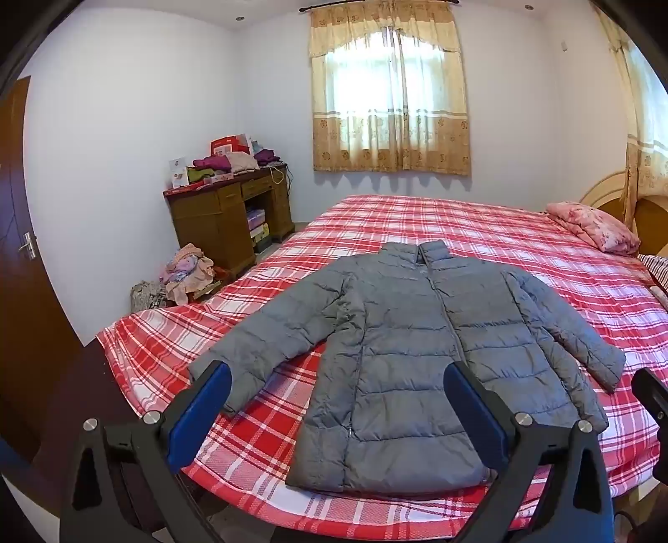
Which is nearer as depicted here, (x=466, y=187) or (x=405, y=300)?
(x=405, y=300)

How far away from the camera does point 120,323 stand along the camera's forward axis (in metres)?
0.52

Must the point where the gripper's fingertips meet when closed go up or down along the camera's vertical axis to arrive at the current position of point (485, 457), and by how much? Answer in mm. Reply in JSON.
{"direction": "down", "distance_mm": 27}

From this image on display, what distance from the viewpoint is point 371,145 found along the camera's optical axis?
6.918 ft

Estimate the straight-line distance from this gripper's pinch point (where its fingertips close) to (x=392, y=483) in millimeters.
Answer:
230

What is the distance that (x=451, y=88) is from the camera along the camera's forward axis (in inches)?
62.65

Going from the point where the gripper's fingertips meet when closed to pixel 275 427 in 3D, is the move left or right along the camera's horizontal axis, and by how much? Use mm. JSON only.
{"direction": "left", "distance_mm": 87}

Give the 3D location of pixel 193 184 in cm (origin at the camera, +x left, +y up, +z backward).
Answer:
(106.9, 76.4, -160.5)

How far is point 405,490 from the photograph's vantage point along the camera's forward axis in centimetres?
22.5

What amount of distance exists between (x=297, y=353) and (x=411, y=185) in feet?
7.36

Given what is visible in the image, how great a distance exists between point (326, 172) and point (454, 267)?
2.12 m

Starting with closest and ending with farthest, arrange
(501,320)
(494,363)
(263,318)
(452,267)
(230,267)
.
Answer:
(494,363)
(501,320)
(263,318)
(452,267)
(230,267)

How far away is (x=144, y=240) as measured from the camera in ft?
5.16

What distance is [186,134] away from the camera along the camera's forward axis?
67.60 inches

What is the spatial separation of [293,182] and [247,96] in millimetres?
1200

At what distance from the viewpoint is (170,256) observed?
184.4 cm

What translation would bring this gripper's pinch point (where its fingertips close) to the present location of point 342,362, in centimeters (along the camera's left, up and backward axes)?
(-0.9, -8.3, -26.1)

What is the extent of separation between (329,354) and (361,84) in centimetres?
243.3

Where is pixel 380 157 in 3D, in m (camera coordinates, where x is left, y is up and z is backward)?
(-0.406, 1.192, -2.135)

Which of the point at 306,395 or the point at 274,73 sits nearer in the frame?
the point at 306,395

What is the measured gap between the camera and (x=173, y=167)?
1557 millimetres

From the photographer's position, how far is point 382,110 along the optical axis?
1902mm

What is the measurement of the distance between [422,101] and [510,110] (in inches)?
33.77

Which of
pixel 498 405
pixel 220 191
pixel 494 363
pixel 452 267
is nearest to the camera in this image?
pixel 498 405

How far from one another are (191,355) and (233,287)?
0.908 ft

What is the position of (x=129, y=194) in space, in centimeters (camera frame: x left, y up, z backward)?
(153.8, 68.7, -135.5)

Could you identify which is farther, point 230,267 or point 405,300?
point 230,267
